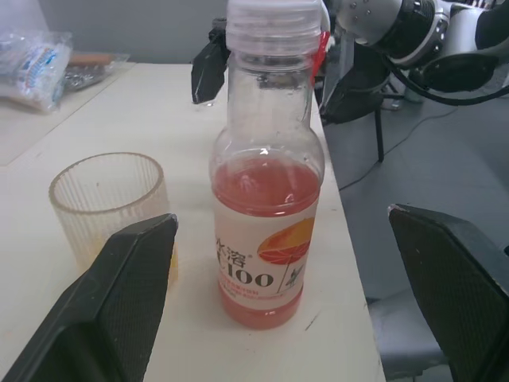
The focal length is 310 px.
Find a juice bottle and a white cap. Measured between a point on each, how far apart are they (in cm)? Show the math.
Juice bottle: at (267, 161), depth ≈ 15.6 cm
White cap: at (262, 27), depth ≈ 12.2 cm
Gap in the image plane ≈ 4.9 cm
Depth gap = 15.6 - 12.2 = 3.4 cm
Straight-line distance = √(gap in the image plane² + depth gap²) = √(4.9² + 3.4²) = 6.0 cm
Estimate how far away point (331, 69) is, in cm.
19.6
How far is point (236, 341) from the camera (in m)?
0.211
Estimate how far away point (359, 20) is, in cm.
26.5
